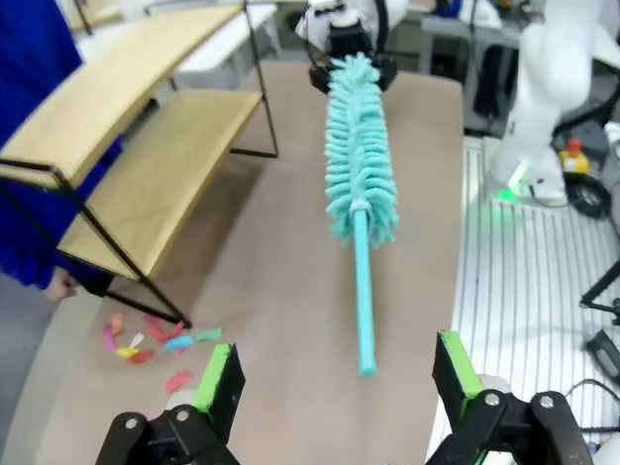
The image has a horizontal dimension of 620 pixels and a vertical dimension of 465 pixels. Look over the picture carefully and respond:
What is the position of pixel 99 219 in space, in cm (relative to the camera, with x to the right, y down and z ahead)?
(-32.2, -2.2, 48.8)

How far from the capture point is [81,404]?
474 mm

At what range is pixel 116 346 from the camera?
0.535m

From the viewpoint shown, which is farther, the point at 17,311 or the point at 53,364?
the point at 17,311

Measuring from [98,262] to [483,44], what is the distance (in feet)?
6.540

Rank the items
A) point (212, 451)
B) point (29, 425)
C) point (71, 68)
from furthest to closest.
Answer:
point (29, 425) → point (71, 68) → point (212, 451)

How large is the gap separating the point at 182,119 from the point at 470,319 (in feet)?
2.219

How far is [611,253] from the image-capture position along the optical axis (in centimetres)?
69.4

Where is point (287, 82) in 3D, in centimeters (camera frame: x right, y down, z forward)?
(-6.2, -41.3, 93.5)

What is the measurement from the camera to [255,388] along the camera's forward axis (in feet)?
1.596

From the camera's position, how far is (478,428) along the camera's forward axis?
78mm

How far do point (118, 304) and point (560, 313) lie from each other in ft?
2.928

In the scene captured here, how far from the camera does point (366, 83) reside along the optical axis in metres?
0.418

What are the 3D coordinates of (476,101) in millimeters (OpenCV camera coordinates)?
(1040, -825, 1988)

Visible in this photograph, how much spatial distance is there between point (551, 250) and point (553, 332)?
211 mm

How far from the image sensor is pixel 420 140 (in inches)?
29.93

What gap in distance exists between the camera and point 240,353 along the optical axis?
52.0 cm

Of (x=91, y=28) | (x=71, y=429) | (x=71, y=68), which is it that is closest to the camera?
(x=71, y=429)

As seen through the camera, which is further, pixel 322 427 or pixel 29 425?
pixel 29 425

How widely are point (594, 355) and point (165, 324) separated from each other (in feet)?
2.799

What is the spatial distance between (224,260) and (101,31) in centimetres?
185.2

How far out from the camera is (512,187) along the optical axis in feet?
2.683

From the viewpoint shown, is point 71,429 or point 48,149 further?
point 71,429
